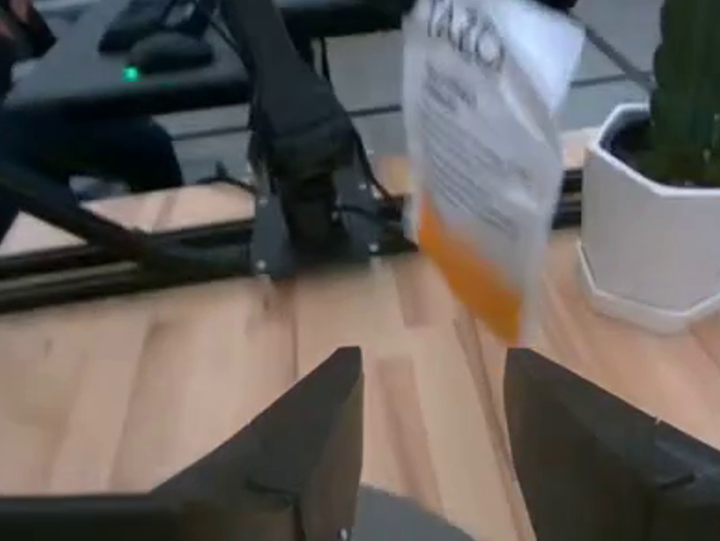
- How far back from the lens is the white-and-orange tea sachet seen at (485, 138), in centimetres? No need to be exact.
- About 15 centimetres from the camera.
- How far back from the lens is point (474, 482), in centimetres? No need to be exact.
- About 40 centimetres from the camera.
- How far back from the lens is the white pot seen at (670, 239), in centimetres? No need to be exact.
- About 41 centimetres from the camera.
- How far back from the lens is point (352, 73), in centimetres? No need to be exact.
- About 303 centimetres from the camera.
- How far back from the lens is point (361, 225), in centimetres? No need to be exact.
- About 58 centimetres from the camera.
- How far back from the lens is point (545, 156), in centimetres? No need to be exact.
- About 14 centimetres from the camera.
